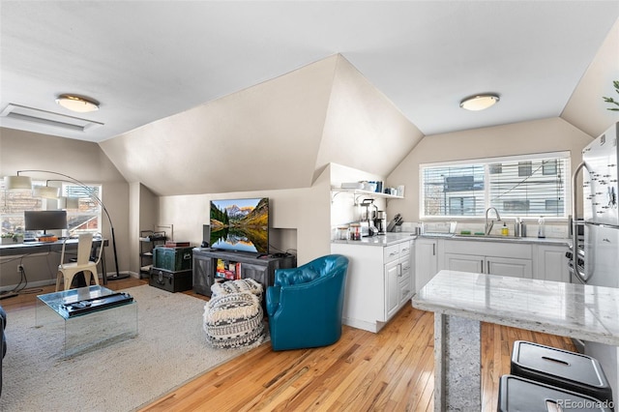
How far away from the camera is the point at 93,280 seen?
5.02 m

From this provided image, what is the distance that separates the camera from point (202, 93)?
9.81 feet

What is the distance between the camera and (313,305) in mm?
2703

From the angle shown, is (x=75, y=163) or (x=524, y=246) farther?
(x=75, y=163)

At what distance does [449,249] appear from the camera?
3861mm

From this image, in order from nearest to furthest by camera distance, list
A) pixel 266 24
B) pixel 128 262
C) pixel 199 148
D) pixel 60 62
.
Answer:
pixel 266 24 < pixel 60 62 < pixel 199 148 < pixel 128 262

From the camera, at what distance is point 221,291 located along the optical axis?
3111mm

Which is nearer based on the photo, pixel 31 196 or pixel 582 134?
pixel 582 134

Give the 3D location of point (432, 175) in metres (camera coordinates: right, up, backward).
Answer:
(1.97, 0.49, -4.64)

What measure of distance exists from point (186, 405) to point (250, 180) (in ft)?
9.37

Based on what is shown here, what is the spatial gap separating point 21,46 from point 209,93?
139cm

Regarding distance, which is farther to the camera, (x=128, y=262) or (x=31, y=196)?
(x=128, y=262)

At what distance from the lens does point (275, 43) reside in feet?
6.90

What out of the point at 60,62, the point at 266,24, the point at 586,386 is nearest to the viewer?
the point at 586,386

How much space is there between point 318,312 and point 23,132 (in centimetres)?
543

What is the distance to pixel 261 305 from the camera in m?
3.21

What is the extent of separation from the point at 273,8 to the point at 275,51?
1.61ft

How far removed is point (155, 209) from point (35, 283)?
7.20ft

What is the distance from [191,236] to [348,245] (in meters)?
3.33

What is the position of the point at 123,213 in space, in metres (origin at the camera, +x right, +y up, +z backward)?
(-3.77, -0.15, -5.89)

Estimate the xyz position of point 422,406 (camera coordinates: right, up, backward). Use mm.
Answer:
(758, -1349, -1955)

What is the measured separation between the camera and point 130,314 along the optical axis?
10.3ft

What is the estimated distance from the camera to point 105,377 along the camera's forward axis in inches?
90.3
